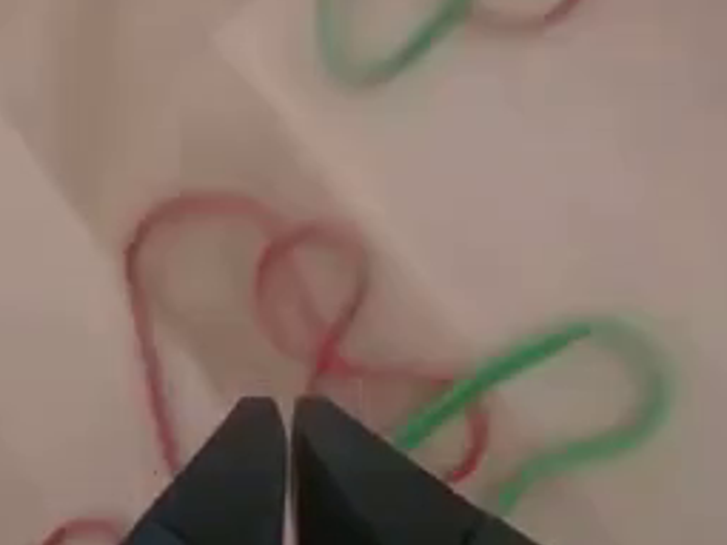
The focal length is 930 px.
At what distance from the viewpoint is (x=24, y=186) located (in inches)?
7.97

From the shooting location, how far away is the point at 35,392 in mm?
198

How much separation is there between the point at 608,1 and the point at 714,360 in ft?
0.256

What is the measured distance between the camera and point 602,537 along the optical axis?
20.0 centimetres

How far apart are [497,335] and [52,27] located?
12.1 centimetres

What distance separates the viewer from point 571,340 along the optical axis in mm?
204

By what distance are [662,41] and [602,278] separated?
0.052m

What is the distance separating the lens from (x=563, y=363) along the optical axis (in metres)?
0.204

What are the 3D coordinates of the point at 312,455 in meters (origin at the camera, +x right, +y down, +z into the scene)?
(-0.005, 0.017, 0.089)

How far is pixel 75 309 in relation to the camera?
20.0 cm

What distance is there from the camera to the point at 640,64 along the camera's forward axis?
0.211m

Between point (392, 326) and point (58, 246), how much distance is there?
0.249 ft

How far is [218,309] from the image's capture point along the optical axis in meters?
0.202

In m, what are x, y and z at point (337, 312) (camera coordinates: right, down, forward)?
(-0.006, 0.009, 0.203)

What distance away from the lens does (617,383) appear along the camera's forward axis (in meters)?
0.204

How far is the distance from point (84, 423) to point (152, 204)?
0.051 metres

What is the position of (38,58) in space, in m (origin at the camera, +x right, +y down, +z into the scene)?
(-0.075, -0.050, 0.206)

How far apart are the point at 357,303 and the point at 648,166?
0.066m
